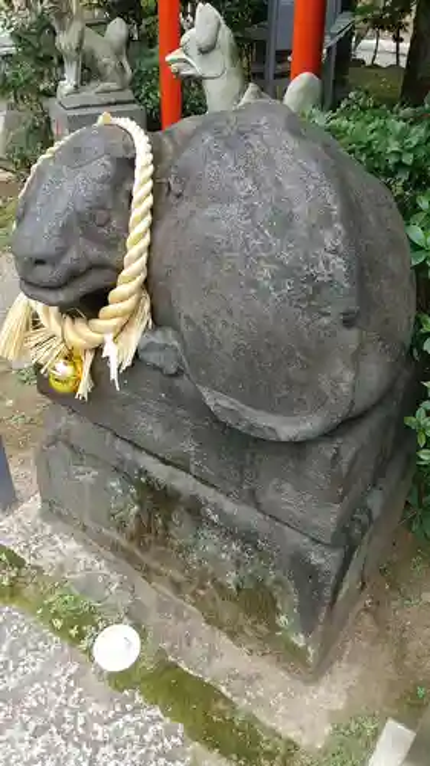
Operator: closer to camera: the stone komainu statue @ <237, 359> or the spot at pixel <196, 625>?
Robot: It looks like the stone komainu statue @ <237, 359> is nearer.
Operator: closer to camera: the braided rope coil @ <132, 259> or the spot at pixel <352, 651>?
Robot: It looks like the braided rope coil @ <132, 259> is nearer.
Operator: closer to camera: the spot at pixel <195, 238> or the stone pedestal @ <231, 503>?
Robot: It looks like the spot at pixel <195, 238> is nearer.
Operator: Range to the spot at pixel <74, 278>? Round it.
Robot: About 65 inches from the camera.
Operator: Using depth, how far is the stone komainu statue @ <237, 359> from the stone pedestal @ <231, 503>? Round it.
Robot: About 14 inches.
